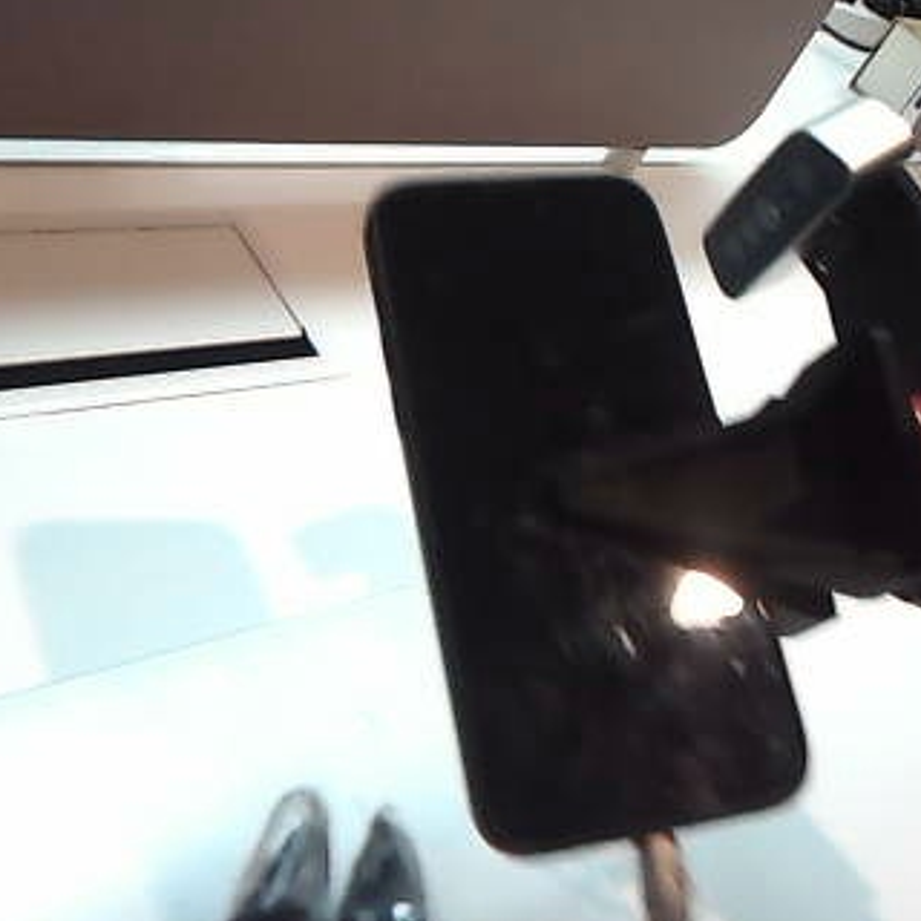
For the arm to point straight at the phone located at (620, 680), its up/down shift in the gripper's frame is 12.7 cm down.
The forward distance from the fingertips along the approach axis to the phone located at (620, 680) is 15.4 cm.
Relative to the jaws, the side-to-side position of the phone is 4.2 cm right.
